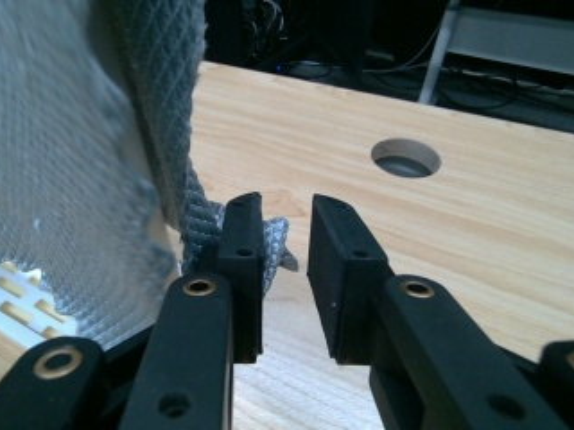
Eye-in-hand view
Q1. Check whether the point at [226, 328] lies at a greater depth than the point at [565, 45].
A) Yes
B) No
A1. B)

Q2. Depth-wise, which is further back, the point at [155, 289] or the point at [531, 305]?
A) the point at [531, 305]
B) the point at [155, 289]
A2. A)

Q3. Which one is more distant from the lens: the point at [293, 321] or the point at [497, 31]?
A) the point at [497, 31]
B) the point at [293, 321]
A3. A)

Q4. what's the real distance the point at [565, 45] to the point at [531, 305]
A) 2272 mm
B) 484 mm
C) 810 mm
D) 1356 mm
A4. D)

